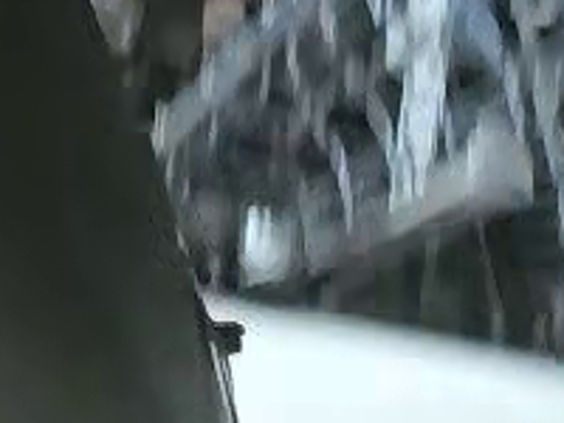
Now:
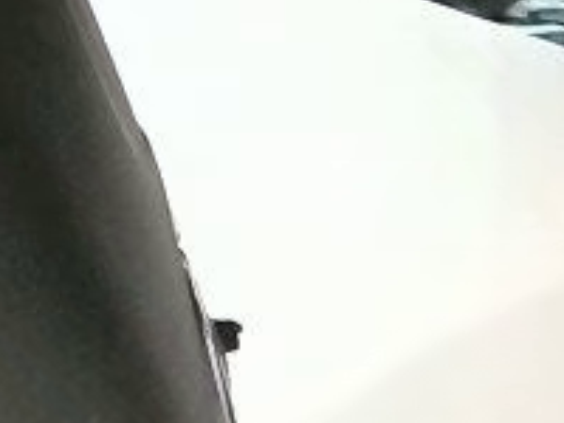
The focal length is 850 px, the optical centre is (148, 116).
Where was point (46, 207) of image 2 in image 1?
on the gripper
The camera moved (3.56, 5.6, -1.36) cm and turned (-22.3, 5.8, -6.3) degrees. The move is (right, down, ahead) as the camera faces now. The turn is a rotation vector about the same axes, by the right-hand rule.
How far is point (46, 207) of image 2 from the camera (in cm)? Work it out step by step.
Same point in image 1: it moves with the camera, so can't triangulate
Estimated depth ≈ 6.6 cm
